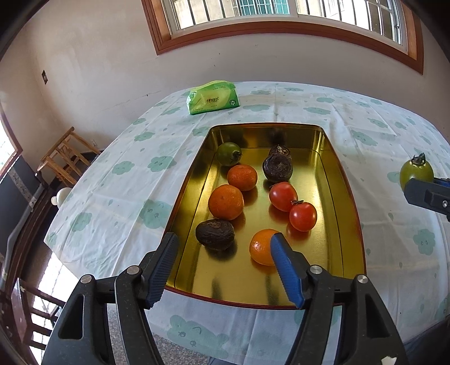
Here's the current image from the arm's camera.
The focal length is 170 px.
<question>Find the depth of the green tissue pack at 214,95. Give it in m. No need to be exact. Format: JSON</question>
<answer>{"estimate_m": 0.39}</answer>
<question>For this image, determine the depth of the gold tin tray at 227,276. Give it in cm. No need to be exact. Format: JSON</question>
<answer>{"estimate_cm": 16}</answer>
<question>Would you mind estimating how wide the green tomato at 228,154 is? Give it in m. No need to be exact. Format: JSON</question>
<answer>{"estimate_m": 0.04}</answer>
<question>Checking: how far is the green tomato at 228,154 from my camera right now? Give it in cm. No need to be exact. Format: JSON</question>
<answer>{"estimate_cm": 24}</answer>
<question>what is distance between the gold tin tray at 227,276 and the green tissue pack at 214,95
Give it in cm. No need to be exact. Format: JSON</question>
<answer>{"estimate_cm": 41}</answer>
